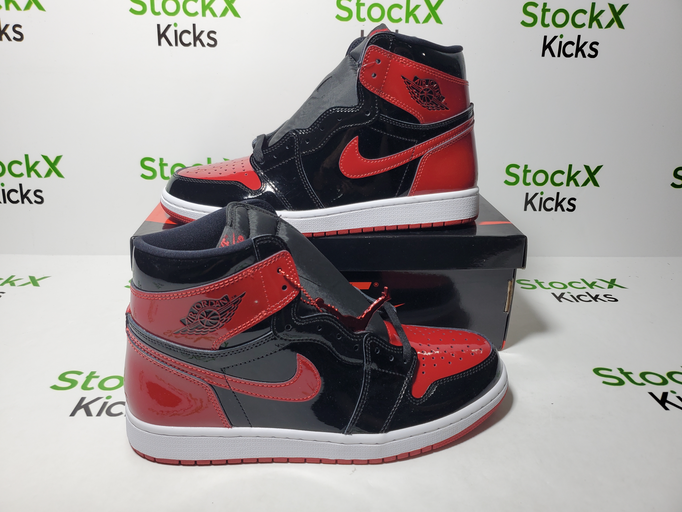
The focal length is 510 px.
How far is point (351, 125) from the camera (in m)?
0.409
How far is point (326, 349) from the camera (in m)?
0.331
